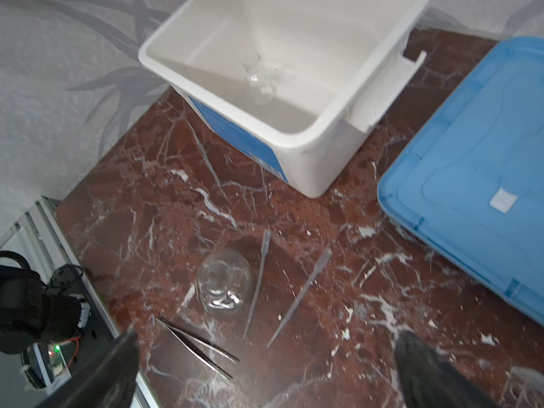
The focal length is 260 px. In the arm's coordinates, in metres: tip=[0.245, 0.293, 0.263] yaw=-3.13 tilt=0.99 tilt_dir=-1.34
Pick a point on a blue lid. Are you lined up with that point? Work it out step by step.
Blue lid: pixel (511, 181)
Spot straight below the gripper: (326, 340)
Gap right in the image ≈ 0.244 m
Gap up in the image ≈ 0.161 m
Image right, in the arm's axes = (cos(yaw), sin(yaw)) = (cos(-3.13), sin(-3.13)) = (-1.000, -0.012)
Image up, in the arm's axes = (-sin(yaw), cos(yaw)) = (0.012, -1.000)
Move = gap right · image right + gap up · image up = 0.244 · (-1.000, -0.012) + 0.161 · (0.012, -1.000) = (-0.242, -0.164) m
New position = tip + move = (0.245, 0.293) + (-0.242, -0.164) = (0.003, 0.129) m
Distance to move = √((-0.242)² + (-0.164)²) = 0.292 m
Lined up (within 0.02 m)? 0.292 ≥ 0.02, so no
